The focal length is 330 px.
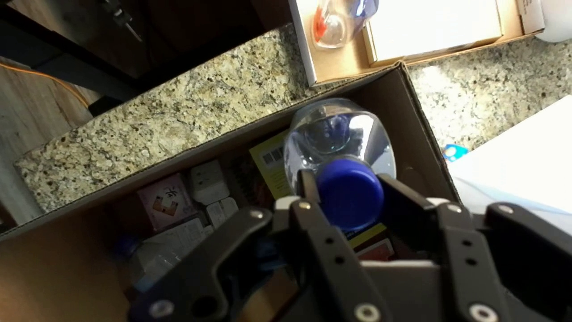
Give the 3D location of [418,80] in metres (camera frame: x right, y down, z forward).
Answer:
(0.222, -0.138, 0.558)

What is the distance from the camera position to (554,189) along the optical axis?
0.346 m

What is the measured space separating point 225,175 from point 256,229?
1.290 feet

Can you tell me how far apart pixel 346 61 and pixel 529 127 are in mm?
296

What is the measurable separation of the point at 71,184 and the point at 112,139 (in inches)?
3.55

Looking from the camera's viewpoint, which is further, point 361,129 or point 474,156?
point 474,156

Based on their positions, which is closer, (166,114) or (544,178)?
(544,178)

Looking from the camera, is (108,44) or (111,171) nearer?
(111,171)

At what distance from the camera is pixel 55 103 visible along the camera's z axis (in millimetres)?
1272

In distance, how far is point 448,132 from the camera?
0.568 meters

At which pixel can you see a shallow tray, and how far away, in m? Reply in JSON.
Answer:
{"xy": [346, 60], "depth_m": 0.537}

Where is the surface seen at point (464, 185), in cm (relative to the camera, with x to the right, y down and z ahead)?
(25.5, 3.4, 47.4)

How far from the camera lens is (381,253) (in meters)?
0.535

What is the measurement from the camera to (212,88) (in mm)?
517

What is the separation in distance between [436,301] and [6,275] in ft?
1.098

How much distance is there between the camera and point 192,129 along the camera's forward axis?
51.5cm

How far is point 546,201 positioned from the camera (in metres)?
0.334

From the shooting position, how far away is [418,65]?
1.830 ft
